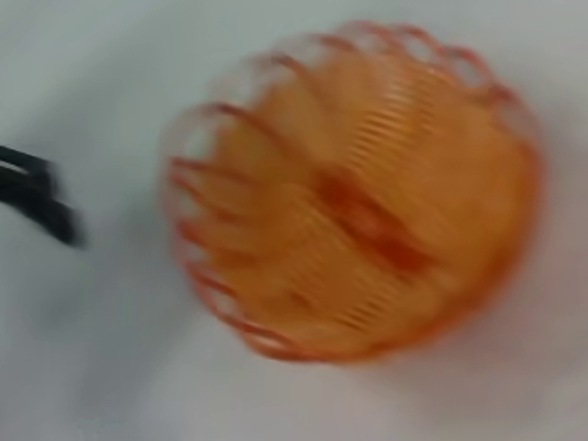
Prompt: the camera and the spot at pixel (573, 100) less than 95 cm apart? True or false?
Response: True.

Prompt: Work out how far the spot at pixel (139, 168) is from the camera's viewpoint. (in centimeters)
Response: Approximately 51.5 cm.

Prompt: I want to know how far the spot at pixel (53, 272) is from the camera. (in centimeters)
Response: Approximately 50.0 cm.

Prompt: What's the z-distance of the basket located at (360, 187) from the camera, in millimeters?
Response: Approximately 408 mm.

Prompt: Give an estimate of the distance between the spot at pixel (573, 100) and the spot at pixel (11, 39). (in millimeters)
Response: Approximately 423 mm.

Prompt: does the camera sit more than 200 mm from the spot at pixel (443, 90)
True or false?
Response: True.

